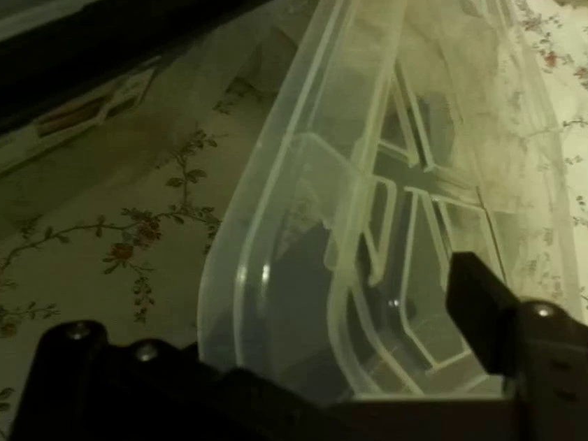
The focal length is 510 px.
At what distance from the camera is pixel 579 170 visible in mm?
586

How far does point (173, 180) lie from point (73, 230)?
0.08 metres

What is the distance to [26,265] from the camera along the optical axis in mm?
320

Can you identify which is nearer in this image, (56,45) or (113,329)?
(56,45)

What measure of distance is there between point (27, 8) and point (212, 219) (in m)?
0.26

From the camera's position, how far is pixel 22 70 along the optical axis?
0.405 ft

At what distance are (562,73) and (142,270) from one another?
59.7 centimetres

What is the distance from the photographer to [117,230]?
0.35 m

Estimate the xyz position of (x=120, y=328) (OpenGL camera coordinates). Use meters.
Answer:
(-0.111, -0.069, -0.325)

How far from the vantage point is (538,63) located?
65.4 cm

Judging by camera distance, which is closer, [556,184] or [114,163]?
[114,163]

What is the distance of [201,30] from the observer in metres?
0.16

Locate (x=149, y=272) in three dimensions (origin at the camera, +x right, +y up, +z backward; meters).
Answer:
(-0.099, -0.036, -0.348)

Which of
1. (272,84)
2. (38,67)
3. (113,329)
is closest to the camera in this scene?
(38,67)

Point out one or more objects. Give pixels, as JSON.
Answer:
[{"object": "lid", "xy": [385, 206]}]

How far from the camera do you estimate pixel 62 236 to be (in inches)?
13.20

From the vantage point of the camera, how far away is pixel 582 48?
0.72 metres

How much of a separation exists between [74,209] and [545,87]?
564mm
